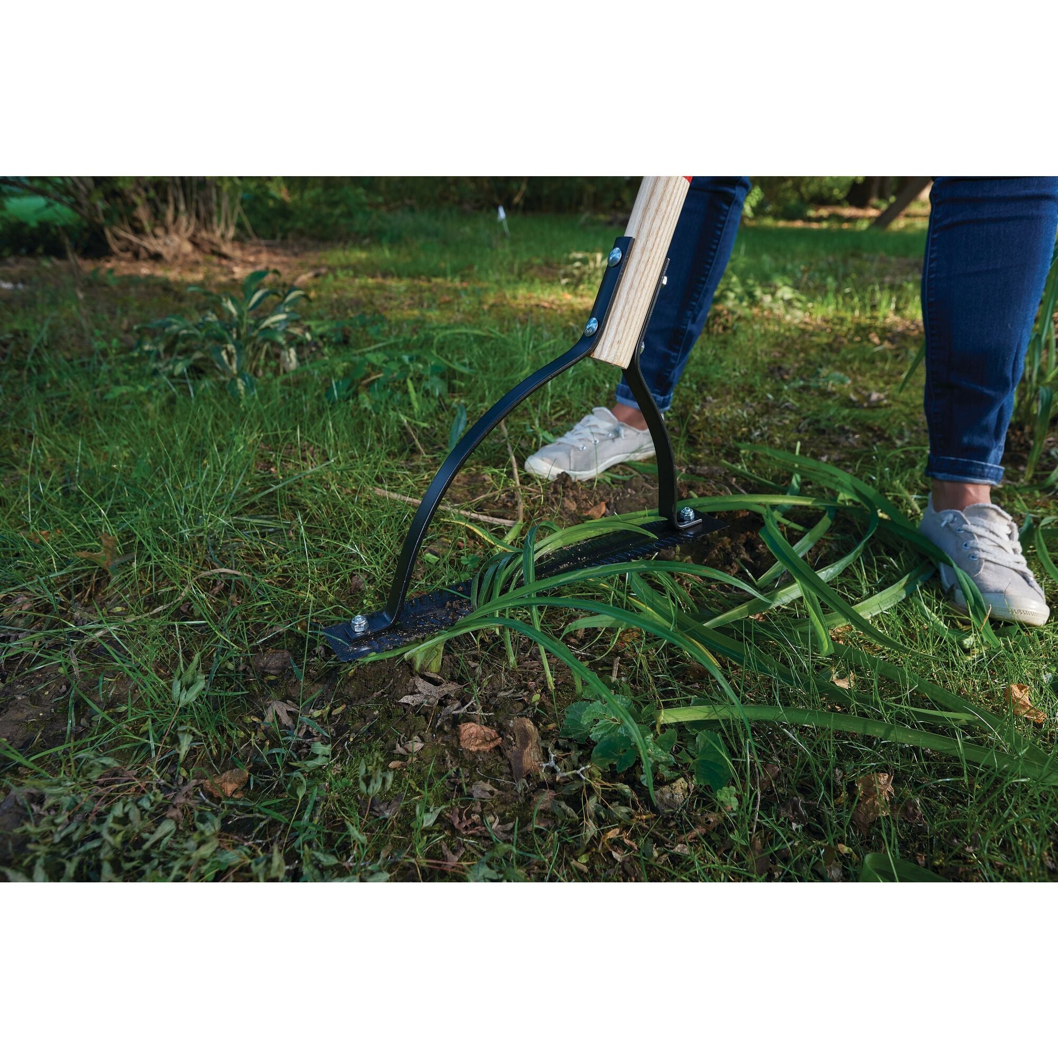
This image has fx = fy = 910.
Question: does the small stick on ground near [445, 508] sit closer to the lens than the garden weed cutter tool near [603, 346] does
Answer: no

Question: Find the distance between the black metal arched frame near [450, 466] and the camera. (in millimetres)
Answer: 764 millimetres

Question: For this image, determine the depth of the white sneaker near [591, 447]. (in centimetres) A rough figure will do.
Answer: 109 centimetres

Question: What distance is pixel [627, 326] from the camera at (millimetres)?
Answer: 787 millimetres

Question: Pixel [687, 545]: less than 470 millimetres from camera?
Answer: no

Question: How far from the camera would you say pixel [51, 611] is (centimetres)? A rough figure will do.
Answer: 84 centimetres

